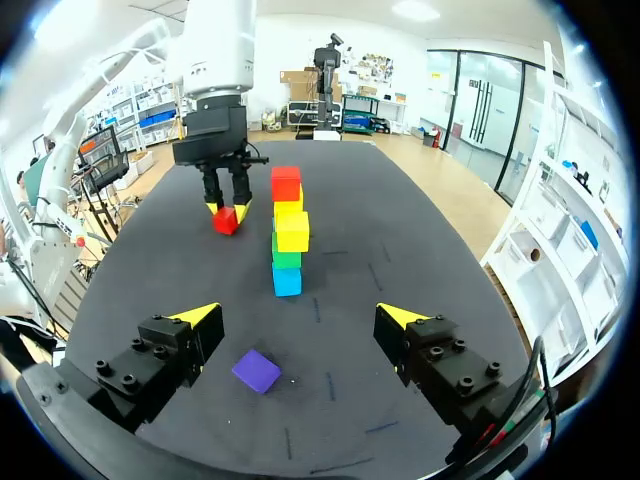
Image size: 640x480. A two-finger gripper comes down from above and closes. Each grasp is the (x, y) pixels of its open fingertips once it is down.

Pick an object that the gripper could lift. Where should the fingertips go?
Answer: [[238, 357], [284, 392]]

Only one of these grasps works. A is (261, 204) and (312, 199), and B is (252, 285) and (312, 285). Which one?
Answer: A

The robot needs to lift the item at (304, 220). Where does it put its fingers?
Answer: [[261, 204], [312, 203]]

